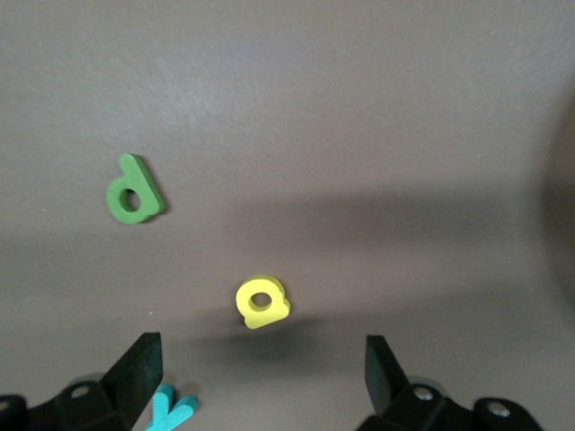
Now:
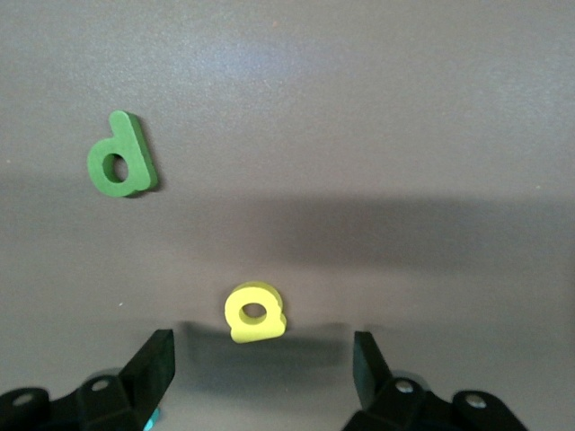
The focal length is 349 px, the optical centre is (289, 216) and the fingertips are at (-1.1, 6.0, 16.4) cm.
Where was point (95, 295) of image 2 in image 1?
[128, 309]
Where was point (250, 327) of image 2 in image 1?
[259, 313]
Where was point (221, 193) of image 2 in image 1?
[218, 206]
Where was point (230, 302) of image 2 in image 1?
[240, 294]
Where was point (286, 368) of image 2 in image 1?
[295, 345]
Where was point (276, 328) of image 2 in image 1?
[281, 312]
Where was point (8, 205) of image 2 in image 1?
[49, 246]
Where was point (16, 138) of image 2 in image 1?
[47, 190]
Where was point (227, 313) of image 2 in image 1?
[239, 304]
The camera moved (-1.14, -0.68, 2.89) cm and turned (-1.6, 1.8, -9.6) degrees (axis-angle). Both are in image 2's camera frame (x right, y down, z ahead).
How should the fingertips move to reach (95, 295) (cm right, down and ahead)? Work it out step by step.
In image 1: (128, 309)
Lens distortion: small
Without the rotation = (128, 309) rotated by (1.6, -1.8, 9.6) degrees = (103, 271)
Disparity in y = 271 - 295 = -24 px
Pixels from centre = 271 - 216 = 55 px
Depth = (focal length × move down - pixels from centre × move ahead) / disparity = (349 × (-0.68) - 55 × 2.89) / (-24) = (-237.32 - 158.95) / (-24) = -396.27 / (-24) = 16.5 cm
Right of the camera = (x - centre x) × depth / focal length = (95 - 289) × 16.5 / 349 = -9.2 cm
Down from the camera = (y - centre y) × depth / focal length = (295 - 216) × 16.5 / 349 = 3.7 cm
Offset = (right, down, depth) - fingertips = (-9.2, 3.7, 16.5) - (-1.1, 6.0, 16.4) = (-8.1, -2.3, 0.1) cm
Would the fingertips close on that exact spot? no
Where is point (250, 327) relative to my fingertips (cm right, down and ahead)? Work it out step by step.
In image 1: (259, 313)
Lens distortion: small
Without the rotation = (259, 313) rotated by (1.6, -1.8, 9.6) degrees = (233, 296)
Disparity in y = 296 - 327 = -31 px
Pixels from centre = 296 - 216 = 80 px
Depth = (focal length × move down - pixels from centre × move ahead) / disparity = (349 × (-0.68) - 80 × 2.89) / (-31) = (-237.32 - 231.2) / (-31) = -468.52 / (-31) = 15.1 cm
Right of the camera = (x - centre x) × depth / focal length = (250 - 289) × 15.1 / 349 = -1.7 cm
Down from the camera = (y - centre y) × depth / focal length = (327 - 216) × 15.1 / 349 = 4.8 cm
Offset = (right, down, depth) - fingertips = (-1.7, 4.8, 15.1) - (-1.1, 6.0, 16.4) = (-0.6, -1.2, -1.3) cm
Would the fingertips close on that exact spot? maybe
